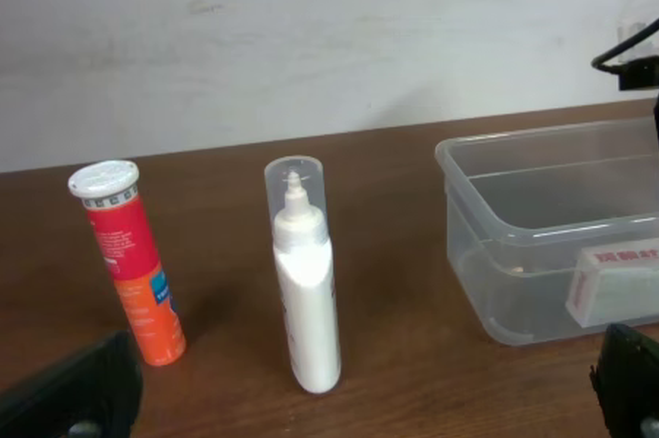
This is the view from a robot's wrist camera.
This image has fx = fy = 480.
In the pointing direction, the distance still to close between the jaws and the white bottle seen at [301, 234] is 13 cm.
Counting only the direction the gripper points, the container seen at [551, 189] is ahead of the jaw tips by 29 cm.
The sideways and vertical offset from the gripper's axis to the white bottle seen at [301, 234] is 3 cm to the left and 6 cm down.
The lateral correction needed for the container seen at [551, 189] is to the right.
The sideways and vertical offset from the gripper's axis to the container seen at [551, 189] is 15 cm to the right and 11 cm down.
